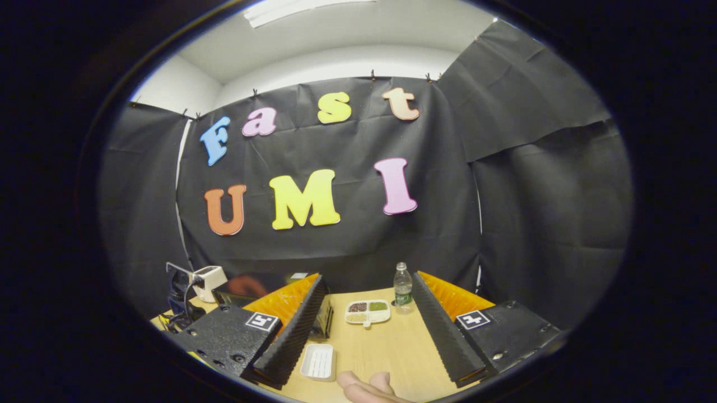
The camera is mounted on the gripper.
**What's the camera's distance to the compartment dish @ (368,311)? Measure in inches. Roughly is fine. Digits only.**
23

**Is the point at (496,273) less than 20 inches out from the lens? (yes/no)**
no

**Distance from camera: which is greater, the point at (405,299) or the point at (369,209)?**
point at (369,209)

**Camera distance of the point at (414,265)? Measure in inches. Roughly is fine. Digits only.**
34

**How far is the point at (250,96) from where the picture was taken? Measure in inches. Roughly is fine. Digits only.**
34

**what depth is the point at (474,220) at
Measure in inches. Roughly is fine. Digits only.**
34

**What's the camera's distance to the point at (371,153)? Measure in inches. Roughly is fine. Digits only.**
36

